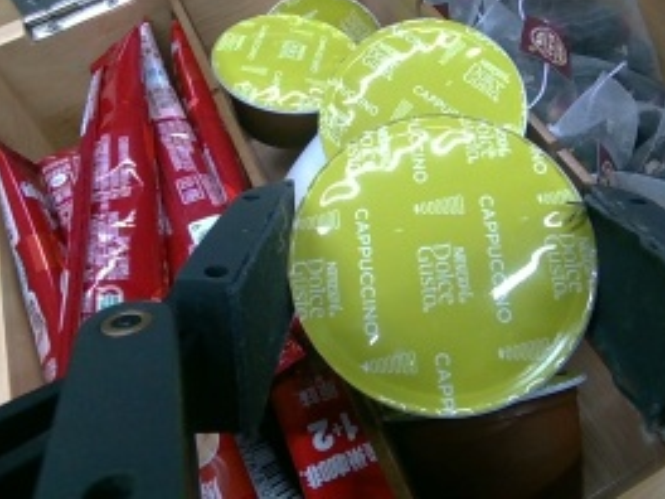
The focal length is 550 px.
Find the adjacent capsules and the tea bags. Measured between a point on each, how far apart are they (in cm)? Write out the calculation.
Adjacent capsules: at (424, 71), depth ≈ 14.3 cm
Tea bags: at (605, 81), depth ≈ 15.6 cm
Difference in the image plane ≈ 5.3 cm
Depth difference = 15.6 - 14.3 = 1.3 cm
Straight-line distance = √(difference in the image plane² + depth difference²) = √(5.3² + 1.3²) = 5.5 cm
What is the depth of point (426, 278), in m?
0.08
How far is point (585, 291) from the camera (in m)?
0.09
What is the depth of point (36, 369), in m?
0.13
